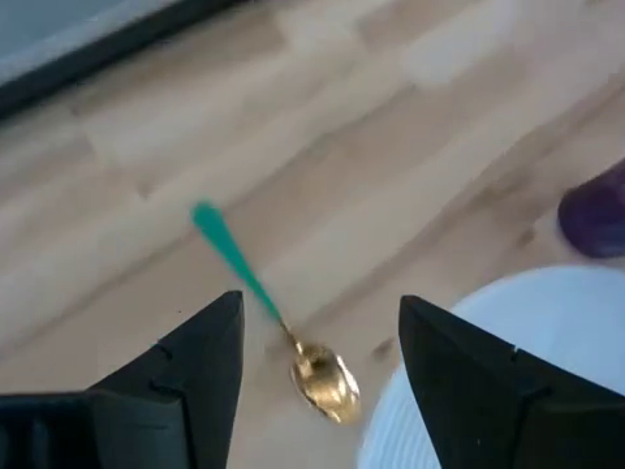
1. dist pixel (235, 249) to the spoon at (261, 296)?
It comes to 0.037 m.
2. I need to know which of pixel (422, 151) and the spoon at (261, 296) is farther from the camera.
Pixel (422, 151) is deeper.
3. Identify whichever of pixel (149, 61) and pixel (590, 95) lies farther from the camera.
The more distant is pixel (590, 95).
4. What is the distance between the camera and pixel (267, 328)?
It's about 0.281 m away.
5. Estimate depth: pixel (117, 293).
About 0.269 m.
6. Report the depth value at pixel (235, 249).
I'd estimate 0.290 m.
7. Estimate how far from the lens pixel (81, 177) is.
I'd say 0.282 m.
